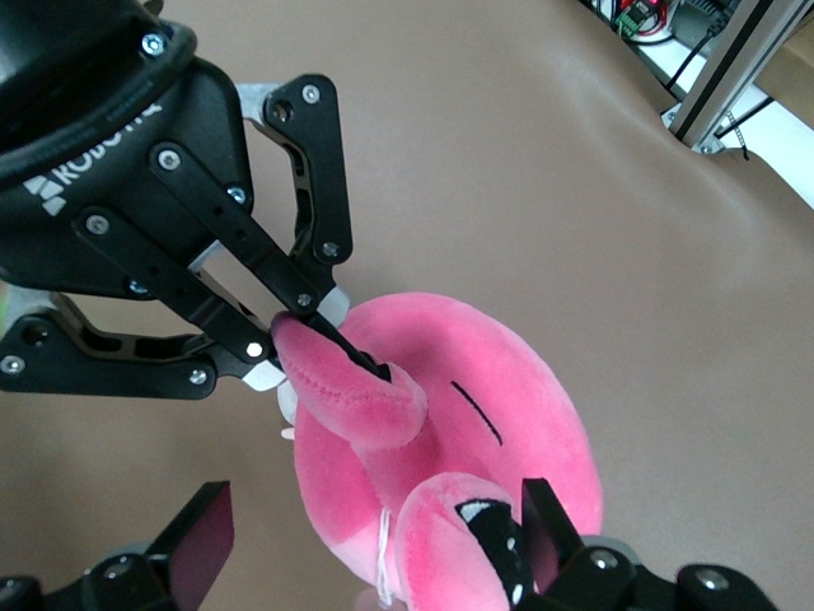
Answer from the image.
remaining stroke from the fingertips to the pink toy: 3.9 cm.
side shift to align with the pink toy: 1.3 cm to the right.
